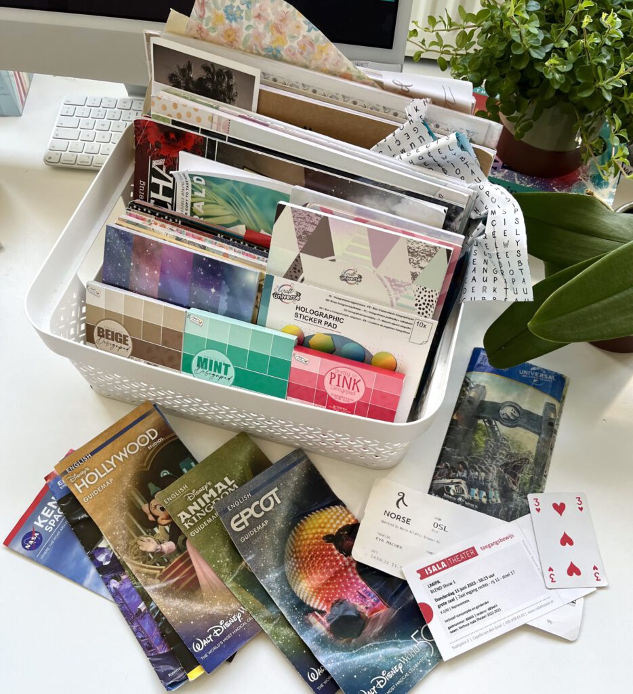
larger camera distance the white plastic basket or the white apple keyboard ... white apple keyboard
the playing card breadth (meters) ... 0.058
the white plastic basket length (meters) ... 0.391
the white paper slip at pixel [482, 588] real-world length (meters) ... 0.164
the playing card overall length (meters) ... 0.099
